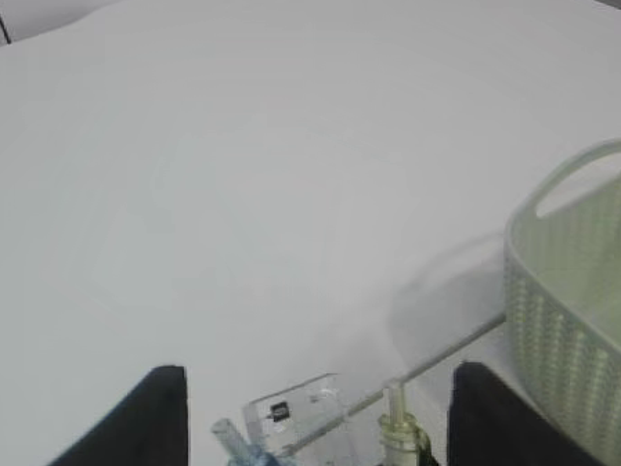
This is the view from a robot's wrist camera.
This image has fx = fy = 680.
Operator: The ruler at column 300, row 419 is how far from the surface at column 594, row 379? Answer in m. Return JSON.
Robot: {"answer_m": 0.137}
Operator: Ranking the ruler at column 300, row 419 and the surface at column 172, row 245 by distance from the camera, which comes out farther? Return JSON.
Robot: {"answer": "surface at column 172, row 245"}
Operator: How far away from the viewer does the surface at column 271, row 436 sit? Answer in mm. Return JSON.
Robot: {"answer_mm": 186}
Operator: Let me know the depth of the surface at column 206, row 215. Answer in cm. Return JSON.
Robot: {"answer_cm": 46.6}
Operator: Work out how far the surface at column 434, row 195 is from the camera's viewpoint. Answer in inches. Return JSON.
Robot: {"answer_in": 18.3}
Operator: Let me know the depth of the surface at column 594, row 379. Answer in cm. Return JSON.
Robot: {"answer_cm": 26.7}
